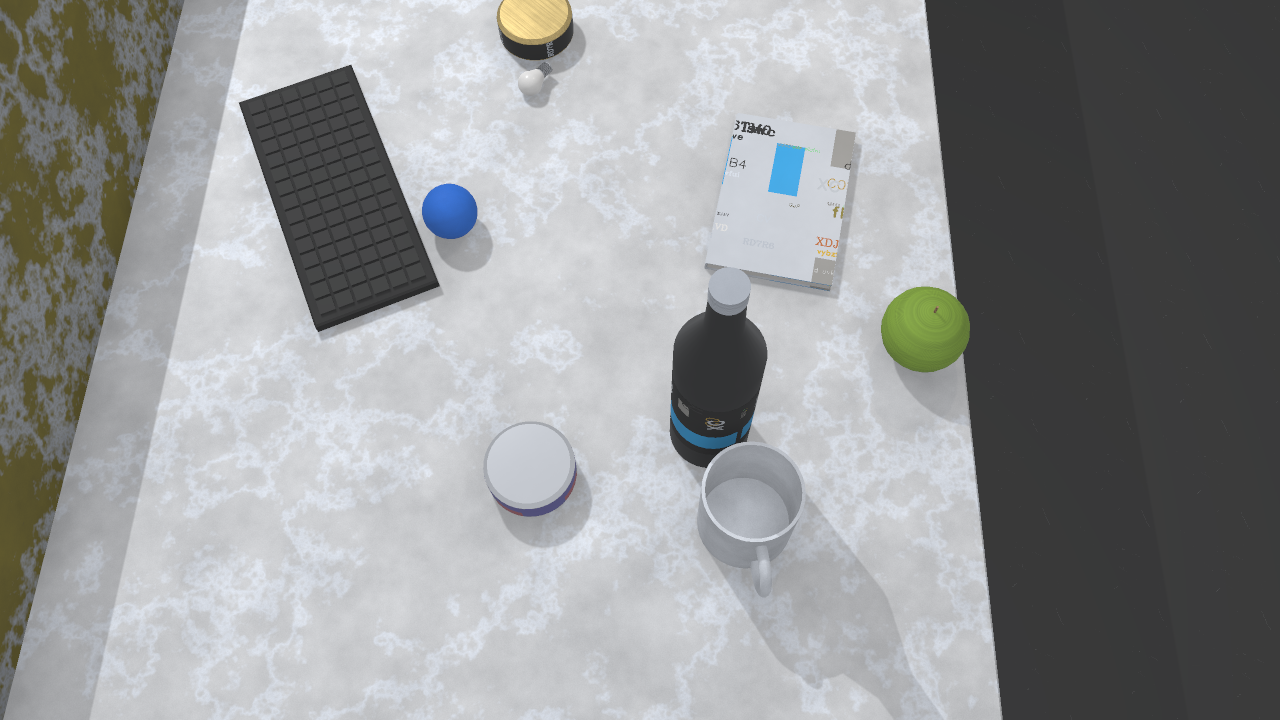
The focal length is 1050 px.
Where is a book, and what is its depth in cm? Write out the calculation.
Position in the image: (782, 201)
Endpoints: (720, 191), (843, 211)
Size in the image = √((843 − 720)² + (211 − 191)²) = 125 px
True size ≈ 13.1 cm
Depth = focal length × true size ÷ size in the image = 1050 × 13.1 ÷ 125 = 110.0 cm
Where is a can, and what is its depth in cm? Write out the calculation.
Position in the image: (530, 468)
Endpoints: (509, 426), (551, 511)
Size in the image = √((551 − 509)² + (511 − 426)²) = 95 px
True size ≈ 8.9 cm
Depth = focal length × true size ÷ size in the image = 1050 × 8.9 ÷ 95 = 98.4 cm
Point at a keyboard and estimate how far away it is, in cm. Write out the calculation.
Position in the image: (337, 198)
Endpoints: (278, 217), (394, 173)
Size in the image = √((394 − 278)² + (217 − 173)²) = 124 px
True size ≈ 12.9 cm
Depth = focal length × true size ÷ size in the image = 1050 × 12.9 ÷ 124 = 109.2 cm
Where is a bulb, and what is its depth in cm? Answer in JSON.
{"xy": [533, 79], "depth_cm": 115.9}
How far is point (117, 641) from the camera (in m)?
0.946
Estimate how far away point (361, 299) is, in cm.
106.3
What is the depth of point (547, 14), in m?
1.183
